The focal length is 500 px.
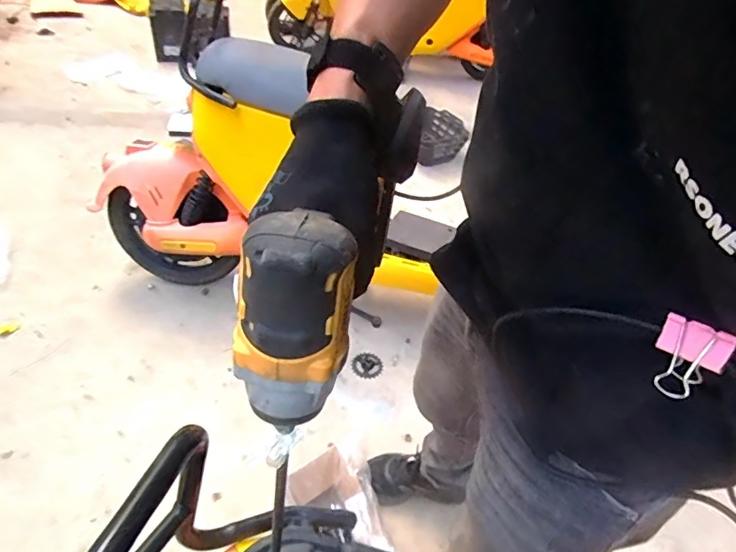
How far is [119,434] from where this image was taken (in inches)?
45.77

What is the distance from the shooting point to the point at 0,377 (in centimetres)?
123.2

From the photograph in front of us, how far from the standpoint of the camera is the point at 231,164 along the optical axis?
117.1cm

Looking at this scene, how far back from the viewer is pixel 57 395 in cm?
121.7

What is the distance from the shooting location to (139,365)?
4.310ft

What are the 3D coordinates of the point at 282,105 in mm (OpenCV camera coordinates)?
(-210, -422, 1236)

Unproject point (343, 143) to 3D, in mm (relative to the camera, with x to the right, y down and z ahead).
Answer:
(-15, -81, 304)

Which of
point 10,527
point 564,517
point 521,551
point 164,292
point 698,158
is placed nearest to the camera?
point 698,158

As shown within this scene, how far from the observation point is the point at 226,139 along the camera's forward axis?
1133 mm

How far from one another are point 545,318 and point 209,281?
4.307ft

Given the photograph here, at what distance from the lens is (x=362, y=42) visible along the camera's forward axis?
316mm

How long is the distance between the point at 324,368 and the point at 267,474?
100.7 cm

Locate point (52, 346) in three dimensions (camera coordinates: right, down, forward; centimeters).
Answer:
(-81.5, 18.3, 132.8)

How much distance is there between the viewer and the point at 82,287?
1478mm

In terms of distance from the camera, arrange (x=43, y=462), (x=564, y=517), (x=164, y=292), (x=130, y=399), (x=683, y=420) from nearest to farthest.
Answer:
1. (x=683, y=420)
2. (x=564, y=517)
3. (x=43, y=462)
4. (x=130, y=399)
5. (x=164, y=292)

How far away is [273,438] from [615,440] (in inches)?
39.51

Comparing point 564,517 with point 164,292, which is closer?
point 564,517

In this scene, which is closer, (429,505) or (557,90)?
(557,90)

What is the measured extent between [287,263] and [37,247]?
165.7cm

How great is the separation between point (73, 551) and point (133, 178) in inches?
32.97

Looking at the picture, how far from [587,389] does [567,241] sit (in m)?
0.10

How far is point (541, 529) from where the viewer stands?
403mm

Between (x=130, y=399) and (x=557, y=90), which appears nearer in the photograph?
(x=557, y=90)
